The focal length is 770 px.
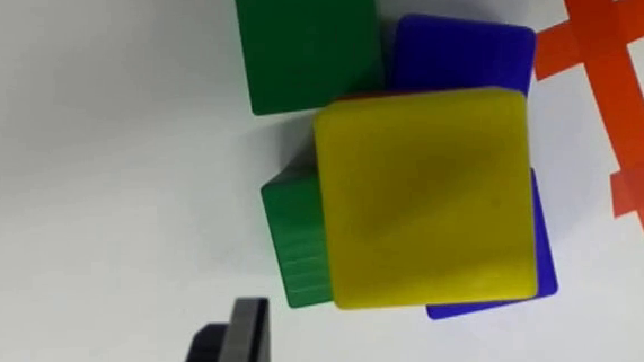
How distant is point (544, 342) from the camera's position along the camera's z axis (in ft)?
1.107

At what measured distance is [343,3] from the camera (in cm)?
27.6

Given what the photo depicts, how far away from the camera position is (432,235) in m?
0.187

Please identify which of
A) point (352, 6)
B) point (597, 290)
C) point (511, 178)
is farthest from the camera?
point (597, 290)

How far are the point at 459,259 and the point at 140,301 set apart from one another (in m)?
0.209

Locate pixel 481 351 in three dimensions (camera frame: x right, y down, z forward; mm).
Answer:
(71, 77, 341)

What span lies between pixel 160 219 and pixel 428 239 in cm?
18.9

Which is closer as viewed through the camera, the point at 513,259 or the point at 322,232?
the point at 513,259

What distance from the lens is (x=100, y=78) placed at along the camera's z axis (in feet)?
1.121

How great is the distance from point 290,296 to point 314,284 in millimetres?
10

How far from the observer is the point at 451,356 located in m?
0.343

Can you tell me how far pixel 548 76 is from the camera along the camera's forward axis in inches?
12.65

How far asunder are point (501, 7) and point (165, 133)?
6.00 inches

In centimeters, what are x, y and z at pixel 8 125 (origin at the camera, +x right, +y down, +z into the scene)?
(-14.1, -2.4, 34.9)

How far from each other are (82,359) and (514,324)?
20.2cm

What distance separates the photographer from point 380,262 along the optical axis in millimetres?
189

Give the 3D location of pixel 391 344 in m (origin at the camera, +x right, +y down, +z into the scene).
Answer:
(0.032, 0.074, 0.345)

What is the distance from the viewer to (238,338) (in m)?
0.137

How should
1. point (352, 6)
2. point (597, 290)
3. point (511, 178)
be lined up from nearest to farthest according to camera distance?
point (511, 178) → point (352, 6) → point (597, 290)

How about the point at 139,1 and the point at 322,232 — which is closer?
the point at 322,232

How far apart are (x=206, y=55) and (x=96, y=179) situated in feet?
0.248

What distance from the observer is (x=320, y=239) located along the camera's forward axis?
11.41 inches

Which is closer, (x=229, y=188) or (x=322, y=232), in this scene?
(x=322, y=232)
